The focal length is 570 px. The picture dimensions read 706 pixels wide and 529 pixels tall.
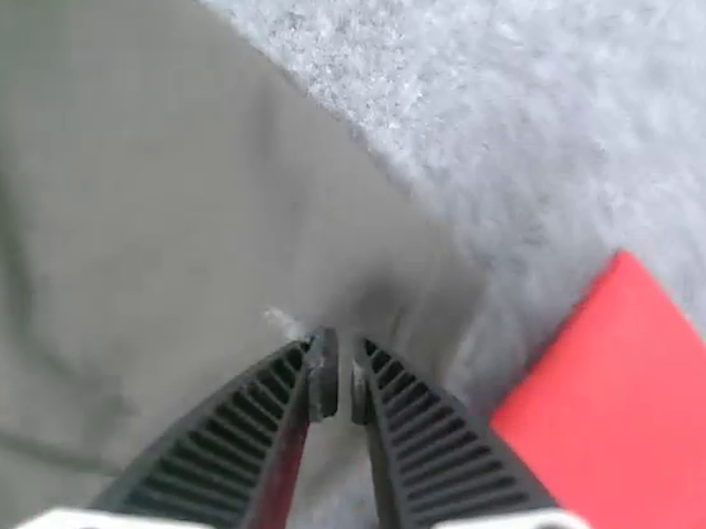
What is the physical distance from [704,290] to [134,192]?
0.807 feet

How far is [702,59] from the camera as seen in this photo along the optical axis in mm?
261

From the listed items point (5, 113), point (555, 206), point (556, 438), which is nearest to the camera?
point (5, 113)

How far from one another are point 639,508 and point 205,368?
0.561 feet

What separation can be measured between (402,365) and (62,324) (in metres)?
0.119

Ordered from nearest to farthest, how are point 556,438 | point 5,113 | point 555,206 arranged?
point 5,113 < point 556,438 < point 555,206

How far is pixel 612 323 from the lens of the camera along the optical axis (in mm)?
224

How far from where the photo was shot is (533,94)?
23.4 cm

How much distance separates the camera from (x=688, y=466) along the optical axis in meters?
0.226

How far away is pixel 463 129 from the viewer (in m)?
0.225

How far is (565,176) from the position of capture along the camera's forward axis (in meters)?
0.238

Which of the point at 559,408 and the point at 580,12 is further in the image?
the point at 580,12

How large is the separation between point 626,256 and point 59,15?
226 mm

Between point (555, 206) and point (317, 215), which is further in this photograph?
point (555, 206)

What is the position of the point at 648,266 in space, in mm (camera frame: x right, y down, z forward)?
(131, 1, 250)

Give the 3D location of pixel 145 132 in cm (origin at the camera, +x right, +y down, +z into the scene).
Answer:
(-6.8, -4.3, 19.1)

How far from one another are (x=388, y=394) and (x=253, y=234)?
0.103 meters

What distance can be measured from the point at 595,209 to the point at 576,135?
0.107 feet

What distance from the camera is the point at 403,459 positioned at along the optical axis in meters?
0.094

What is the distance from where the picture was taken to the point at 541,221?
0.769 feet

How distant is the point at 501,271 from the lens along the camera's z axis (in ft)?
0.752

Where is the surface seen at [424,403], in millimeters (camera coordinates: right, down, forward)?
(14, 27, 109)

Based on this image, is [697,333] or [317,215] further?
[697,333]
